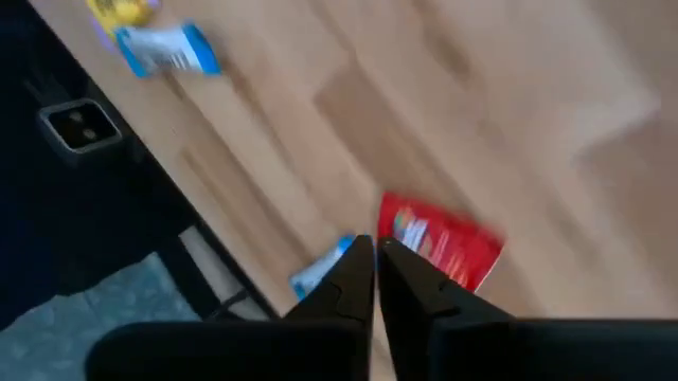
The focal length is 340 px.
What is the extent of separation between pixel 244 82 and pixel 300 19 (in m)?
0.062

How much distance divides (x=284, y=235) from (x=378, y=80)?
0.151 meters

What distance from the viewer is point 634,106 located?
13.6cm

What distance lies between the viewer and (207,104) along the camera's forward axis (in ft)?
0.836

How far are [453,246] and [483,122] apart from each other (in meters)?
0.072

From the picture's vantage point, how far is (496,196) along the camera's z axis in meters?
0.180

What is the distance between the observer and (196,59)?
220 millimetres

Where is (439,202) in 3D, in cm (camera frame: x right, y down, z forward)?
(5.4, 0.7, 19.8)

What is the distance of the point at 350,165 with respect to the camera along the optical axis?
0.713 feet

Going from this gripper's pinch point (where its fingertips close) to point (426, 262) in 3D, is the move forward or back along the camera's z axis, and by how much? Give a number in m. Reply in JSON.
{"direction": "back", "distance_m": 0.025}

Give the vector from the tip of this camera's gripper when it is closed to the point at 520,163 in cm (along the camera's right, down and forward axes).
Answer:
(7.5, -3.2, 5.8)

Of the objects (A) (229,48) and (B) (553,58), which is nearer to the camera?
(B) (553,58)

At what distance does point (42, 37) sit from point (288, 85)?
0.894 feet

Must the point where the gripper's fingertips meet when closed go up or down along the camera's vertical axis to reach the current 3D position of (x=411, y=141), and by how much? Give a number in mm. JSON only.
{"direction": "up", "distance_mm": 46}

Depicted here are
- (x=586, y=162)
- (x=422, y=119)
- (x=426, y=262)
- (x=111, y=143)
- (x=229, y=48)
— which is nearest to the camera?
(x=426, y=262)

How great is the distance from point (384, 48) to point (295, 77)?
0.061m

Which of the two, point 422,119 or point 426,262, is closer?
point 426,262

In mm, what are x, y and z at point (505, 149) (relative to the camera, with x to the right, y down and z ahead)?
(78, -20, 168)

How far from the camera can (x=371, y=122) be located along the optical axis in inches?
7.74

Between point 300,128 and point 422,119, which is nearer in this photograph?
point 422,119

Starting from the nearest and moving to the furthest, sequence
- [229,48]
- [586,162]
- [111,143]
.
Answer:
[586,162] → [229,48] → [111,143]

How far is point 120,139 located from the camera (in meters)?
0.309

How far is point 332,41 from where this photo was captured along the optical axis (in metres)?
0.186

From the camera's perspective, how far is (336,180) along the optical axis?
228mm

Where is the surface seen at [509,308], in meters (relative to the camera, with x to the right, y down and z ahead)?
(0.099, 0.071, 0.207)

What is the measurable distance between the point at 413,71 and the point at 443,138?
37mm

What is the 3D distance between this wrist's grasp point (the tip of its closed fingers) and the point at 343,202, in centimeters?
12.5
